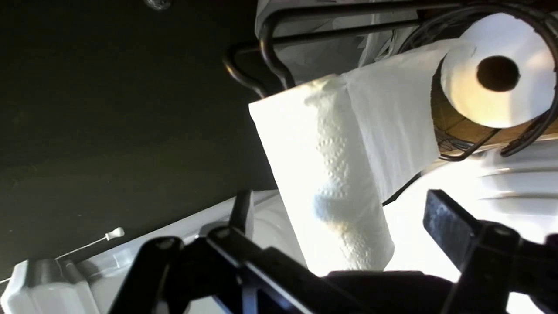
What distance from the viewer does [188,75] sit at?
0.646 m

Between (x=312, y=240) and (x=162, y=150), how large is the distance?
0.481 metres

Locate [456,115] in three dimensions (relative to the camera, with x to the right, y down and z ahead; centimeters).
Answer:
(26.1, -6.4, 47.3)

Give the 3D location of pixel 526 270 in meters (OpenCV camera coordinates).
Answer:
(0.086, 0.039, 0.111)

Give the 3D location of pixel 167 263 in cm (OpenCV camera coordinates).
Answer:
(-3.5, 3.2, 9.8)

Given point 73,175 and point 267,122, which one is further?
point 73,175

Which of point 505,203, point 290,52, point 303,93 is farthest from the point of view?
point 290,52

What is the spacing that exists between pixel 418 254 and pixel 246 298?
0.359 m

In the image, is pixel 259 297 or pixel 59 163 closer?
pixel 259 297

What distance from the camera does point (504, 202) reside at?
31.9 centimetres

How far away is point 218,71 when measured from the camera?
684 mm

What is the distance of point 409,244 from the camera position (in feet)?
1.330

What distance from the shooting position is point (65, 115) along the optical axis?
1.709 feet

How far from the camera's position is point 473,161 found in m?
0.375

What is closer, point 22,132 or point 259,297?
point 259,297

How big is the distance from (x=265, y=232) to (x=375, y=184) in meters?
0.346

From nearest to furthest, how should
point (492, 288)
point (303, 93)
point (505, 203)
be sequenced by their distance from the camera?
1. point (492, 288)
2. point (303, 93)
3. point (505, 203)

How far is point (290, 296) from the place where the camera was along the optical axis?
0.080 meters

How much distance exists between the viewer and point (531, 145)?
344 mm

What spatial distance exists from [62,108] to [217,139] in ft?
0.892

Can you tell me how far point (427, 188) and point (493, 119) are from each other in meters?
0.125

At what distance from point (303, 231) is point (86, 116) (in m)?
0.496

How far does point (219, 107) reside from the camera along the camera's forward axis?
2.230 ft
